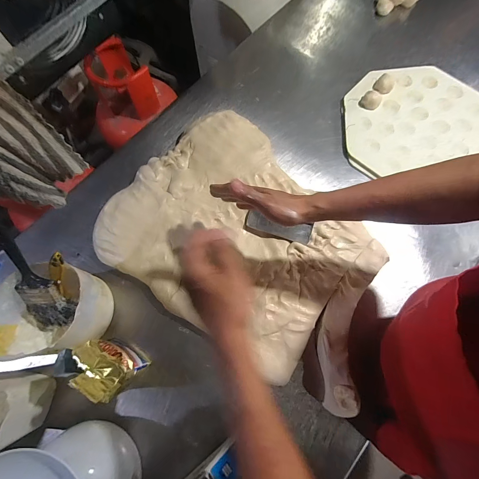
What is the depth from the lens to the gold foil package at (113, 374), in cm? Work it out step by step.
Edge pixels: (80, 393), (128, 347)
True span across the line of sight ≈ 12.0 cm
Apparent span = √((128 - 80)² + (393 - 347)²) = 66 px
Focal length ≈ 270 px
Distance from the camera = focal length × true span / apparent span = 270 × 12.0 / 66 = 49.1 cm
